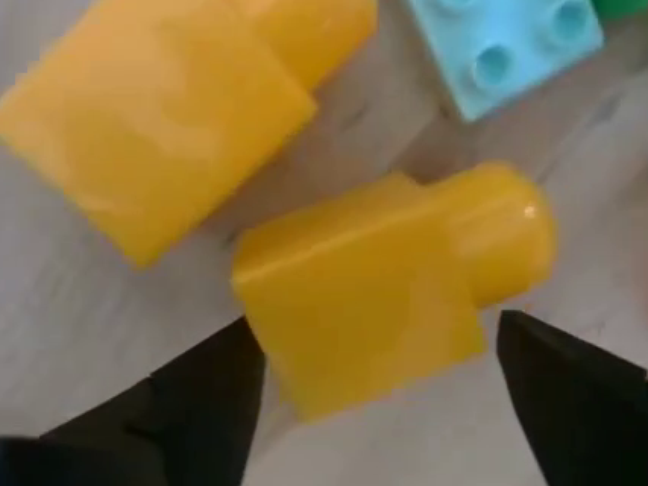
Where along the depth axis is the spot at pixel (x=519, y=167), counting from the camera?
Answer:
The camera is 118 mm from the spot at pixel (x=519, y=167).
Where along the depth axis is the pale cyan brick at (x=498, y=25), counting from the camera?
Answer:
The camera is 99 mm from the pale cyan brick at (x=498, y=25).
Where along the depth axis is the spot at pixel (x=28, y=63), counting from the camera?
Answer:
The camera is 101 mm from the spot at pixel (x=28, y=63).
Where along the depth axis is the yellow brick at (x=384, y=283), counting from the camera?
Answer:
The camera is 85 mm from the yellow brick at (x=384, y=283).
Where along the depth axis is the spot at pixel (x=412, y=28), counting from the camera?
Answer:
The camera is 105 mm from the spot at pixel (x=412, y=28).
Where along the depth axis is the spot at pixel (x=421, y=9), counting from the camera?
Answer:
The camera is 97 mm from the spot at pixel (x=421, y=9).
